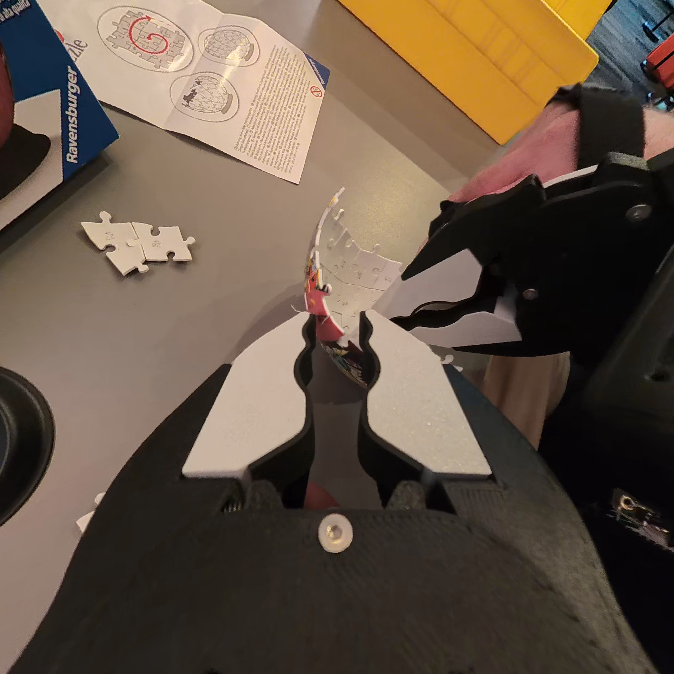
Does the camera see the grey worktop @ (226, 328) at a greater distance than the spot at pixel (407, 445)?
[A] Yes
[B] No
[A] Yes
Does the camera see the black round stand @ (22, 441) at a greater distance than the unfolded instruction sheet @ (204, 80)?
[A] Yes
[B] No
[B] No
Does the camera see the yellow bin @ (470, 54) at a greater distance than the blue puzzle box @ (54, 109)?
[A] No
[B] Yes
[B] Yes
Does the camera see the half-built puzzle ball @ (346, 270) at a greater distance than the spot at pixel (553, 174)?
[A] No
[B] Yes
[B] Yes
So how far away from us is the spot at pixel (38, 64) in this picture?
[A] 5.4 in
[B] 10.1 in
[A] 5.4 in
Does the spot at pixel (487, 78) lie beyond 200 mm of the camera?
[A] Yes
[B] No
[A] Yes
